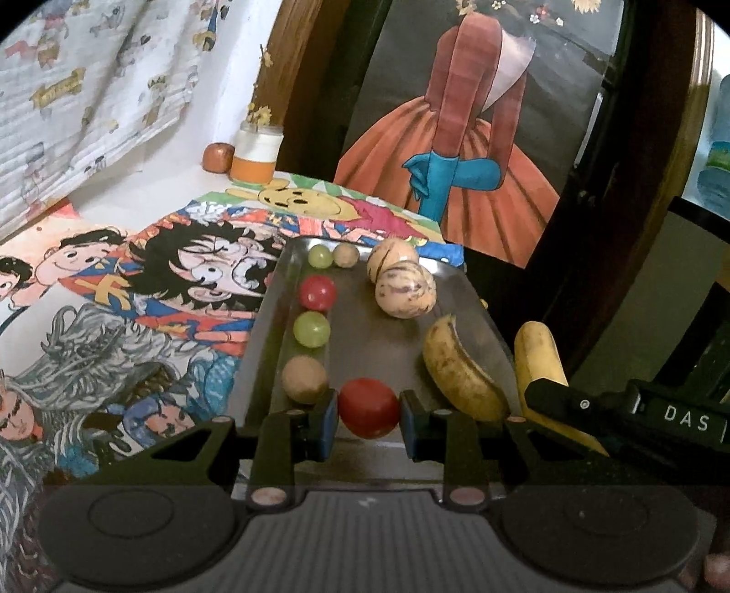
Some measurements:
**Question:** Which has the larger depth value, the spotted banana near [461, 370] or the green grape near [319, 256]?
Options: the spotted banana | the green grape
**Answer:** the green grape

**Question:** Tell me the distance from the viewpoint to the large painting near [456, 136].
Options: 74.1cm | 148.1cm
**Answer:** 74.1cm

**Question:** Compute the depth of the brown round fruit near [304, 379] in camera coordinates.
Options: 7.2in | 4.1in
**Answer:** 7.2in

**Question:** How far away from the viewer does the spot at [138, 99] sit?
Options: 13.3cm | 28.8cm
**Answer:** 28.8cm

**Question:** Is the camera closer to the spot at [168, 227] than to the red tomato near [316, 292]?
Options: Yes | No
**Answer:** No

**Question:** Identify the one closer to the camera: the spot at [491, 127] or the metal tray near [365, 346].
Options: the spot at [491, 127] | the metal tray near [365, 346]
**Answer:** the metal tray near [365, 346]

